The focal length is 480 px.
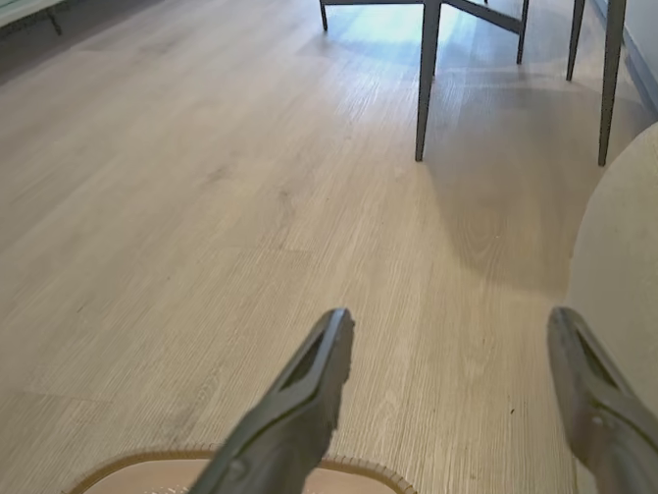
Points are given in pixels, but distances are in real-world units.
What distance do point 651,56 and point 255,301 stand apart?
1.00 metres

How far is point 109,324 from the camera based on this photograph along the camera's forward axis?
0.78m

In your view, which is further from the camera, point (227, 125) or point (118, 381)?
point (227, 125)

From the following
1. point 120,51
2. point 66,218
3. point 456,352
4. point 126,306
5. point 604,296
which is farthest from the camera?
point 120,51

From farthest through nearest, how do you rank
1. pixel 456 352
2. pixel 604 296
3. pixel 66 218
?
pixel 66 218
pixel 456 352
pixel 604 296

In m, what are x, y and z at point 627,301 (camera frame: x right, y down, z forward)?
(0.204, 0.039, 0.298)

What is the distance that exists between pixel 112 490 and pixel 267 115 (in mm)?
968

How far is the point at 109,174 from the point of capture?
111.7 centimetres

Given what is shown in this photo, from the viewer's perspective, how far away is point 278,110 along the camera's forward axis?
1244 mm

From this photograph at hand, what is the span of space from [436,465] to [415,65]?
1.16 metres

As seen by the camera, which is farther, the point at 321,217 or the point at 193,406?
the point at 321,217

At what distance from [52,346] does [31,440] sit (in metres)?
0.15

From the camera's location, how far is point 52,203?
1.05 metres

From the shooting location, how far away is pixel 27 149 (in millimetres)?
1251

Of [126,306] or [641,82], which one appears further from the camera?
[641,82]

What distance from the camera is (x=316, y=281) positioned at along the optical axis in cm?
76.4

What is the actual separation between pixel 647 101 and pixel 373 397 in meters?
1.00

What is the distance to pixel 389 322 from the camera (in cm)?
67.3

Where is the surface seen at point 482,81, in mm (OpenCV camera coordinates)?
(407, -448, 1235)

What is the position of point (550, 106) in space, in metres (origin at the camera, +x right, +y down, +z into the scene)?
(0.529, -0.343, 1.080)

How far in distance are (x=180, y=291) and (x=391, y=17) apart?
4.476 ft

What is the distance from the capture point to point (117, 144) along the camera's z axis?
1213 mm

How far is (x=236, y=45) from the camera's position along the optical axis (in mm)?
1662
